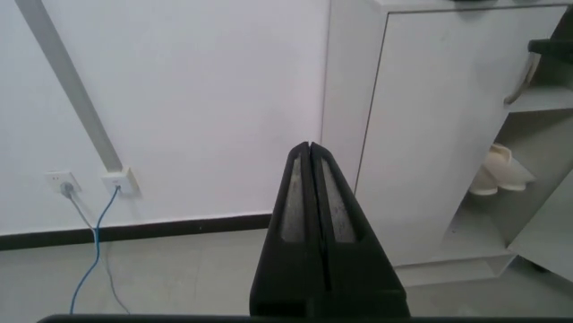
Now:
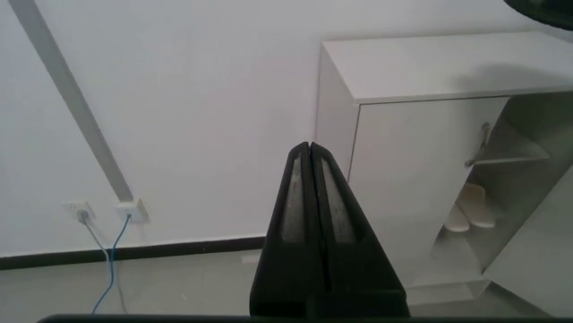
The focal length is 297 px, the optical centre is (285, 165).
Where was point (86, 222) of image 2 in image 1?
[71, 195]
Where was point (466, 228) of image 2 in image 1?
[494, 191]
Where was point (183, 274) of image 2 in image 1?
[178, 256]
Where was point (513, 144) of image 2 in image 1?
[548, 93]
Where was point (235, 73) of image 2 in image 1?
[235, 13]
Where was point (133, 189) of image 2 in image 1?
[123, 157]
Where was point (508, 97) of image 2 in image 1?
[565, 7]
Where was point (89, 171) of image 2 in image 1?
[72, 135]
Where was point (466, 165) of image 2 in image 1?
[506, 103]
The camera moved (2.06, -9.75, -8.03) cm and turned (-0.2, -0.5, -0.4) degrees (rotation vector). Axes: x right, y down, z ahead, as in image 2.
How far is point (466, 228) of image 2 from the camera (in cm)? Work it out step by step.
Match in image 1: (494, 191)
Lens distortion: small
Without the rotation = (494, 191) rotated by (0.2, 0.5, 0.4) degrees = (498, 192)
Shift in y = 192 − 228 = -36 px
Pixels from centre = 192 − 165 = 27 px
Depth = (focal length × move down − pixels from centre × move ahead) ÷ shift = (297 × (-9.75) − 27 × (-8.03)) ÷ (-36) = (-2895.75 − (-216.81)) ÷ (-36) = -2678.94 ÷ (-36) = 74.4 cm
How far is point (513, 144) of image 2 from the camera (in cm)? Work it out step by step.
Match in image 1: (548, 93)
Lens distortion: small
Without the rotation = (548, 93) rotated by (0.2, 0.5, 0.4) degrees = (553, 93)
Shift in y = 93 − 144 = -51 px
Pixels from centre = 93 − 165 = -72 px
Depth = (focal length × move down − pixels from centre × move ahead) ÷ shift = (297 × (-9.75) − (-72) × (-8.03)) ÷ (-51) = (-2895.75 − 578.16) ÷ (-51) = -3473.91 ÷ (-51) = 68.1 cm
